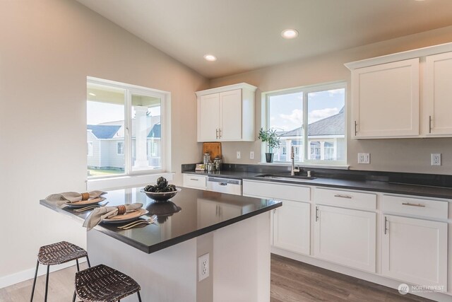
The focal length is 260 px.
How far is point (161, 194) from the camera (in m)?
1.73
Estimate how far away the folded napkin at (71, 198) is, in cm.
162.4
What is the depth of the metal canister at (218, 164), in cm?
421.3
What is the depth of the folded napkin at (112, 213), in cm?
123.4
